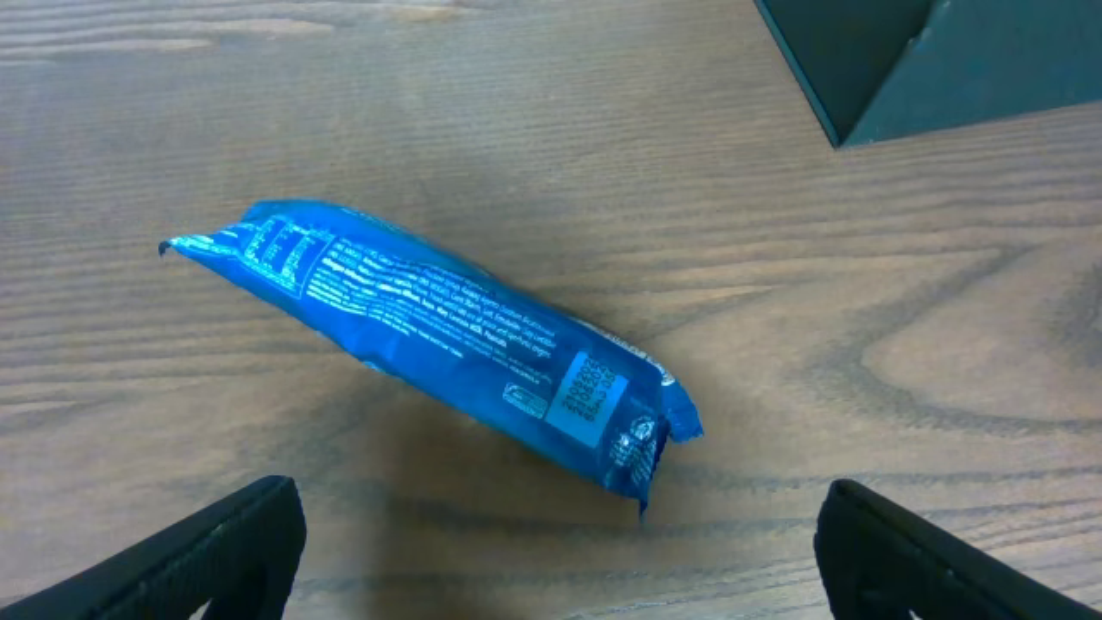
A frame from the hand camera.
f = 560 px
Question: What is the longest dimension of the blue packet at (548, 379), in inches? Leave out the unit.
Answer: 6.1

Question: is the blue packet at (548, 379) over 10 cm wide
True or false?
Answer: False.

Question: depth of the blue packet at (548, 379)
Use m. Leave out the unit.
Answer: 0.165

